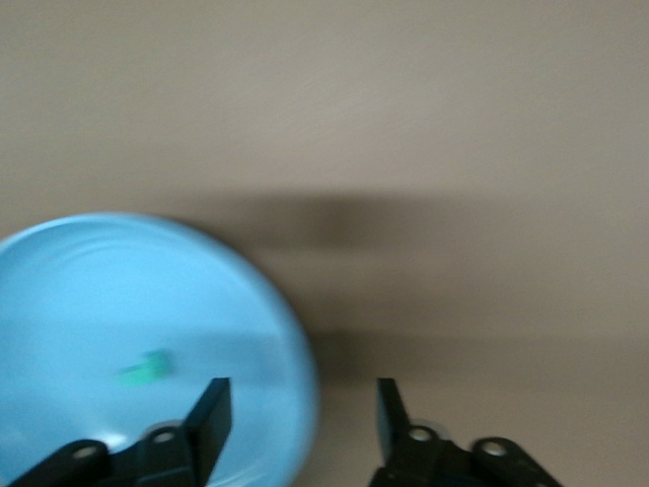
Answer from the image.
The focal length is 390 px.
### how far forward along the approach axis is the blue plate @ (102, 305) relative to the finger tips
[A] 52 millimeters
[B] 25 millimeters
[A] 52 millimeters

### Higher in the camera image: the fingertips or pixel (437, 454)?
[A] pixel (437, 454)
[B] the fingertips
[B] the fingertips

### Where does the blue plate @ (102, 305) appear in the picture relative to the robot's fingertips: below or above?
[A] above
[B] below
[A] above

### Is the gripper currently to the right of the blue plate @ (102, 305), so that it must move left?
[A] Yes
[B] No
[A] Yes

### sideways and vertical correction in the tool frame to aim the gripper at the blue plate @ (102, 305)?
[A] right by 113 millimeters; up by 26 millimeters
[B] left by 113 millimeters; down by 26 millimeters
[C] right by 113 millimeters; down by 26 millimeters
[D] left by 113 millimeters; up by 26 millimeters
[D] left by 113 millimeters; up by 26 millimeters

